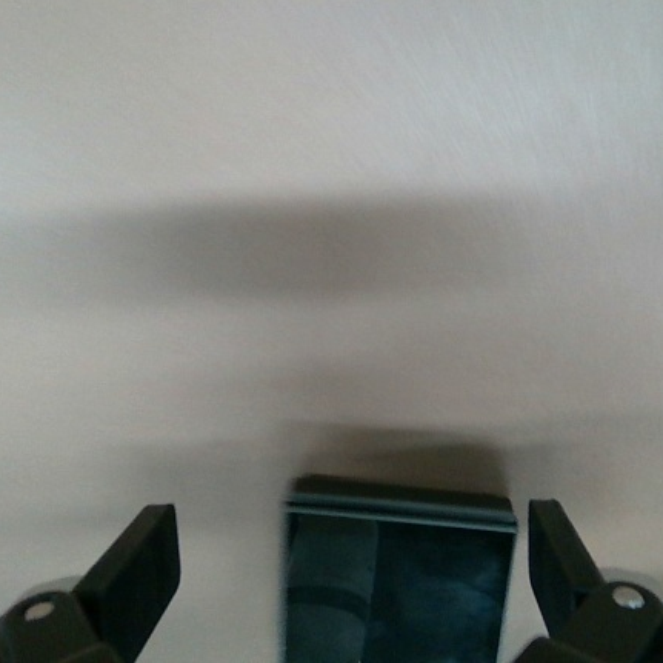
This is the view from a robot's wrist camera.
<question>lateral delta fingertips to the phone @ [397, 571]
In millimeters, please. No need to be exact.</question>
<answer>right 12 millimetres</answer>
<question>As viewed from the wrist camera, by how much is the phone @ [397, 571] above or below the gripper's line?
(A) up 22 millimetres
(B) down 22 millimetres</question>
<answer>B</answer>
<question>In gripper-forward terms, how far away is the phone @ [397, 571] from the tips? In millimeters, please. No need to be exact.</question>
<answer>7 millimetres</answer>
